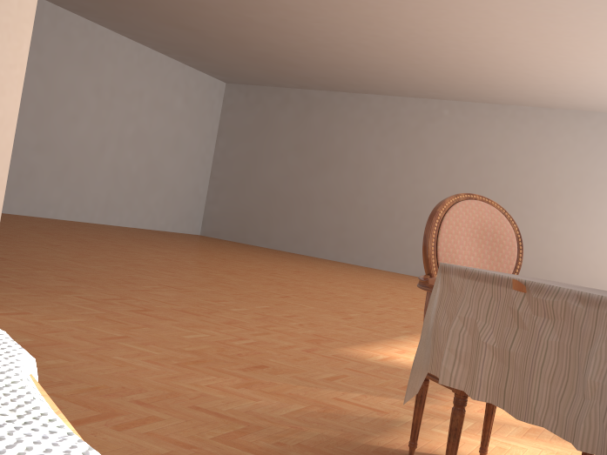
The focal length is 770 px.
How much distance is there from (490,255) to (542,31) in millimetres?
9308

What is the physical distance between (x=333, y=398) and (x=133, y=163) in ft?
47.1

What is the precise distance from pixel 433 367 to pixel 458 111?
1574 cm

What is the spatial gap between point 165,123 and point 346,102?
4298 millimetres

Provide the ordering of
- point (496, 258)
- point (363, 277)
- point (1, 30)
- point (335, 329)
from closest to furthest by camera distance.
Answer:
point (496, 258) < point (1, 30) < point (335, 329) < point (363, 277)

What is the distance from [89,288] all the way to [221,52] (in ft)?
37.4

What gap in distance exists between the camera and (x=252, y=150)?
63.7 ft

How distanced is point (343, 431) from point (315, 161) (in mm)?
16003

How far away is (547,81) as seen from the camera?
14138mm

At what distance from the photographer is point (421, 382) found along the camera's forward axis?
2136 millimetres

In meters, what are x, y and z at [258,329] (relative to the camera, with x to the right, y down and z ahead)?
(-0.29, 0.66, 5.00)

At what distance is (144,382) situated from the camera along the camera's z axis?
9.87 feet

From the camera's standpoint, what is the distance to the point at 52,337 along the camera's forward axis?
356 cm

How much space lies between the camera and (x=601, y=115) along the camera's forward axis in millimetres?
16062

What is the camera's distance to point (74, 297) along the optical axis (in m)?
4.96

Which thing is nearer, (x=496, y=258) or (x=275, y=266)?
(x=496, y=258)

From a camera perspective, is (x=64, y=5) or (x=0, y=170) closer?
(x=0, y=170)

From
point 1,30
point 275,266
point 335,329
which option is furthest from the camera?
point 275,266

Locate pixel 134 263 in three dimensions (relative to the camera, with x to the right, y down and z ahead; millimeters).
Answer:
(-1826, 386, 8261)

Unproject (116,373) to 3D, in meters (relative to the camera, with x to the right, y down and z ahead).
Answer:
(-0.75, 0.59, 3.07)

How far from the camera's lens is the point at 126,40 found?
16.1 metres

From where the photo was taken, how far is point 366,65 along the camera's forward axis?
49.8 ft

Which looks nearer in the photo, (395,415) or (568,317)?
(568,317)
